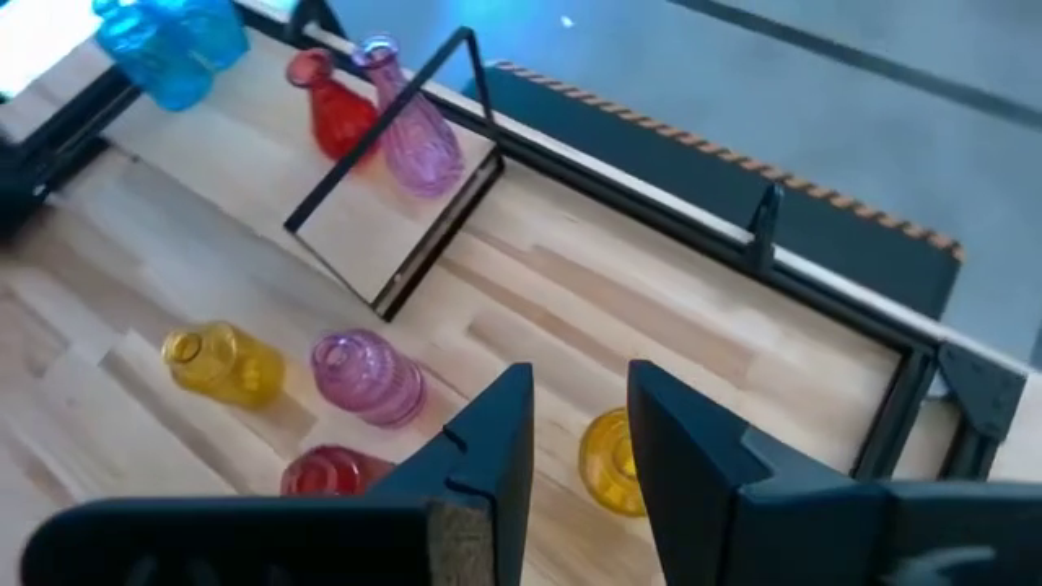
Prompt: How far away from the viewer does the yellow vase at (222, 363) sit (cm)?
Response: 41.4 centimeters

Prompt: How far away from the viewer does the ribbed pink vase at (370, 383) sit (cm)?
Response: 38.4 centimeters

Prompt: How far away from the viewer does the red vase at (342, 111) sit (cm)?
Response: 47.4 centimeters

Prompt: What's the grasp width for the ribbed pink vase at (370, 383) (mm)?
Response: 56 millimeters

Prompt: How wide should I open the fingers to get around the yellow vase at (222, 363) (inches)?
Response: 2.3 inches

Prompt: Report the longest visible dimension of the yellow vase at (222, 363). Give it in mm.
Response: 103 millimeters

